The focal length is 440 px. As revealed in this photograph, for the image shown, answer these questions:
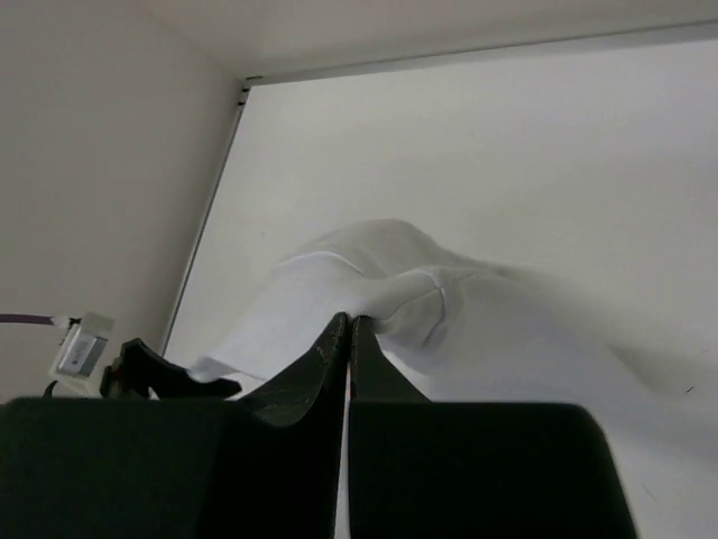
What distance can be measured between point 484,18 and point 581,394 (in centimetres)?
44.8

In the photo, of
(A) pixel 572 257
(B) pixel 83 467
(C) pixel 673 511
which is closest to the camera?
(B) pixel 83 467

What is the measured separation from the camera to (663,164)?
0.446 metres

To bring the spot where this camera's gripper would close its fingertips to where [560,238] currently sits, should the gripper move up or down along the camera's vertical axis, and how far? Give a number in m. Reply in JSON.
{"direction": "up", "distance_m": 0.049}

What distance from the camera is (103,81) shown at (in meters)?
0.693

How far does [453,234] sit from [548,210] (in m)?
0.113

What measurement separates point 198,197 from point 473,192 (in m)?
0.564

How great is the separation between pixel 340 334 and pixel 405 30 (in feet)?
1.939

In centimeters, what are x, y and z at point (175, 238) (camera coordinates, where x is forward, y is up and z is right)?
(84.0, 5.3, -37.0)

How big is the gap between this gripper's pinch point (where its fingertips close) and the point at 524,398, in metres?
0.363

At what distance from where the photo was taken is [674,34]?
470 mm

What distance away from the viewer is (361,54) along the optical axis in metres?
0.685

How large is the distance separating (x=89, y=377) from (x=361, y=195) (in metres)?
0.410

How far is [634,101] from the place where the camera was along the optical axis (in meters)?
0.475

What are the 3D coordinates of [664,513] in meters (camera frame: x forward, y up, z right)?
(0.378, -0.215, 0.257)

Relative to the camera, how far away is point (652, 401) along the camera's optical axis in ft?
1.320

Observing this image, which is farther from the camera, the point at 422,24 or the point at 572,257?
the point at 422,24

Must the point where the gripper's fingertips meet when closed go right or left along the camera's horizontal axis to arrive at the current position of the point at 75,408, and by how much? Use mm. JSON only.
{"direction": "left", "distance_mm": 17}

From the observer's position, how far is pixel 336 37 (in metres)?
0.661

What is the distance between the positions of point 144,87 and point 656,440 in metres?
0.868

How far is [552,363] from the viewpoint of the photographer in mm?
446

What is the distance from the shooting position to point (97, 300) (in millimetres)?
740

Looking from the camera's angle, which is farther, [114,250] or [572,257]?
[114,250]

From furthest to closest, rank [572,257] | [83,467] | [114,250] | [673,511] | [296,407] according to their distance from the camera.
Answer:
[114,250], [572,257], [673,511], [296,407], [83,467]

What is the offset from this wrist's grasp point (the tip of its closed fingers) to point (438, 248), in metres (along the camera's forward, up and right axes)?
(0.400, 0.041, 0.092)

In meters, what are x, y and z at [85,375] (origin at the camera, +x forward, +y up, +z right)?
(0.349, -0.088, -0.227)

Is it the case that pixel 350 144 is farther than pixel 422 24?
Yes
